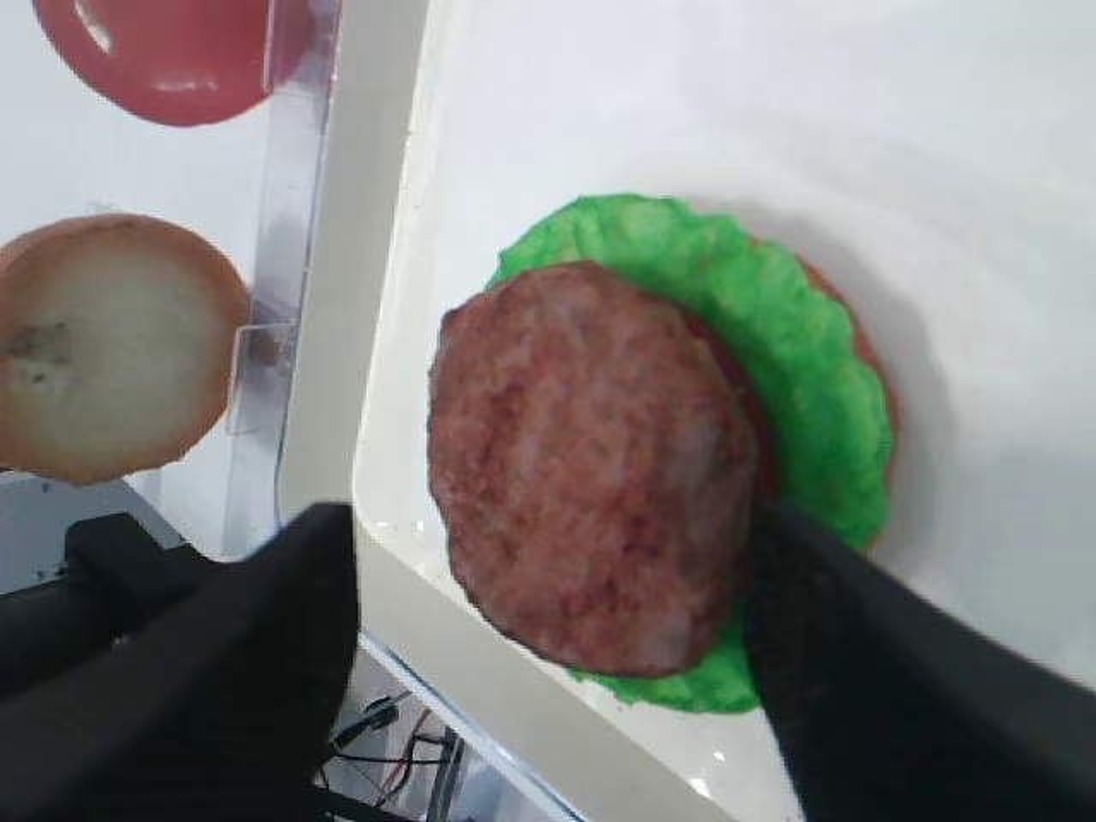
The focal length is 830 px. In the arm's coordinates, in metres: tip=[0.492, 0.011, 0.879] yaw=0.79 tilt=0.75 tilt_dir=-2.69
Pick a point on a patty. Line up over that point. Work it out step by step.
Patty: pixel (595, 446)
Going straight down, the gripper lands at: (700, 495)
Error right in the picture ≈ -0.023 m
Error up in the picture ≈ 0.006 m
Picture right, in the arm's axes = (cos(yaw), sin(yaw)) = (cos(0.79), sin(0.79)) = (0.704, 0.710)
Picture up, in the arm's axes = (-sin(yaw), cos(yaw)) = (-0.710, 0.704)
Move = error right * picture right + error up * picture up = -0.023 * (0.704, 0.710) + 0.006 * (-0.710, 0.704) = (-0.020, -0.012) m
Goal = tip + move = (0.492, 0.011) + (-0.020, -0.012) = (0.472, -0.001) m
Distance to move = sqrt((-0.020)^2 + (-0.012)^2) = 0.023 m
Lined up already (within 0.02 m)? 0.023 >= 0.02, so no
